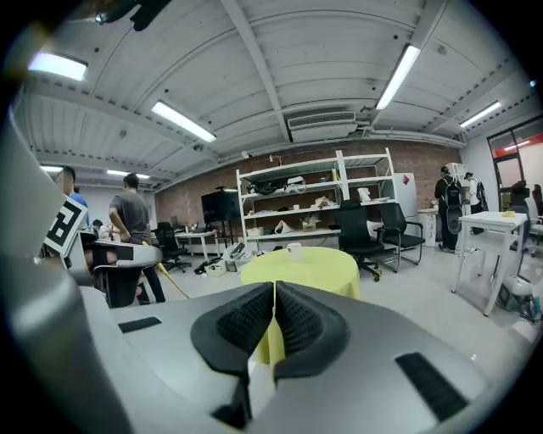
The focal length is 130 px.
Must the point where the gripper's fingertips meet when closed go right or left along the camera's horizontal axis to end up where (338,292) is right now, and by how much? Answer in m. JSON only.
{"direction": "right", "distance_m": 0.276}

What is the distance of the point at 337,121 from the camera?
2.19m

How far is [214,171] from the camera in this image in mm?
3877

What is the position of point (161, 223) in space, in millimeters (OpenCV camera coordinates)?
(-3059, 129, 2883)

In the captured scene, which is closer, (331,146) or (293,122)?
(293,122)

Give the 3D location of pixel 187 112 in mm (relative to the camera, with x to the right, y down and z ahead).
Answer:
(-1646, -2066, 1787)

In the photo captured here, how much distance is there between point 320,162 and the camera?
2404 mm

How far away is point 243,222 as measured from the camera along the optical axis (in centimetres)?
287.9

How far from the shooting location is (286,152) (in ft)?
10.88

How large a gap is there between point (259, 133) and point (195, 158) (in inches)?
89.45

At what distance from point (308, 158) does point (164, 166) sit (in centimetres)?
479.7

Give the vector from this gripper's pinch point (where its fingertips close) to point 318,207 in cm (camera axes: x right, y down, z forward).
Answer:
(89.9, -27.6, 231.3)

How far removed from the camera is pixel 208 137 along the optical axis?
2.23 metres

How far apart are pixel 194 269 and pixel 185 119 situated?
10.132ft

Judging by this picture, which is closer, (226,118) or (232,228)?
(226,118)

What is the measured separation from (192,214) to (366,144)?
5.93 metres

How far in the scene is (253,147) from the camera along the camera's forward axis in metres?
3.64

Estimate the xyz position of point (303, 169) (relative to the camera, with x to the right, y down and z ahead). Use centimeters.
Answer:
(69.9, -114.1, 279.8)

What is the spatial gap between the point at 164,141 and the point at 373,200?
506.7 centimetres

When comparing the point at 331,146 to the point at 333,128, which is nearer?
the point at 333,128

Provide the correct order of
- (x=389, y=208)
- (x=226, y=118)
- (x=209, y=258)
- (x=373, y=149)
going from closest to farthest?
(x=389, y=208) → (x=226, y=118) → (x=373, y=149) → (x=209, y=258)

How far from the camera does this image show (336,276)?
54.1 cm

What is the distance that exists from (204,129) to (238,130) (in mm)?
1034

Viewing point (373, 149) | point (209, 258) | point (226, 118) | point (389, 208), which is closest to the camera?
point (389, 208)

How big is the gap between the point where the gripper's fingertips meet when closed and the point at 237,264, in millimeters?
2638

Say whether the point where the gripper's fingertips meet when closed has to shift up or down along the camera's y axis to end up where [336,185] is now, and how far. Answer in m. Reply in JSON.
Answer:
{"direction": "up", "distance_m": 0.775}

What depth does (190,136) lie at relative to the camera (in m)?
2.53
